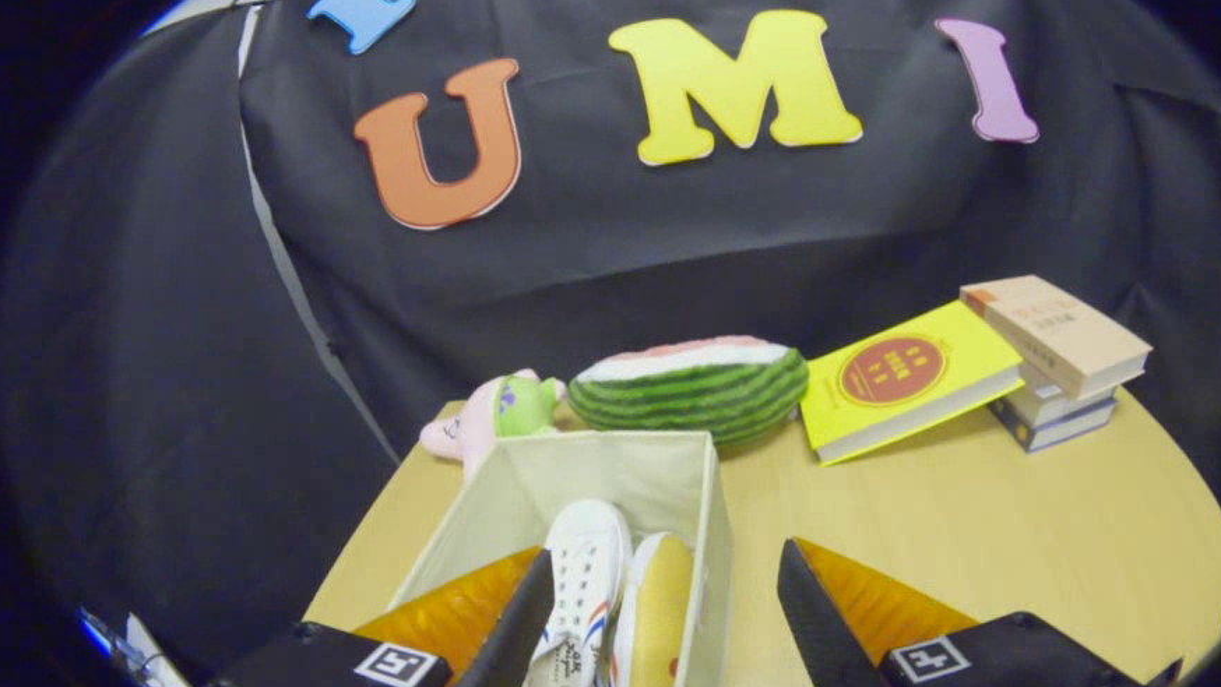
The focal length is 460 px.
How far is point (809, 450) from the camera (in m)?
0.52
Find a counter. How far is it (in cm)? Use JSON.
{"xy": [1009, 521], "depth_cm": 35.0}
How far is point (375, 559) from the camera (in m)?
0.44
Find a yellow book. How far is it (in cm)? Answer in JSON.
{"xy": [903, 379], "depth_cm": 48.6}
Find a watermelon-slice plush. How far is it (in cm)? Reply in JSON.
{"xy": [690, 388], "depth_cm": 48.1}
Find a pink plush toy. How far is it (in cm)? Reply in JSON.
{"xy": [485, 416], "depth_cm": 51.3}
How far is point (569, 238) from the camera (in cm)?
68.3
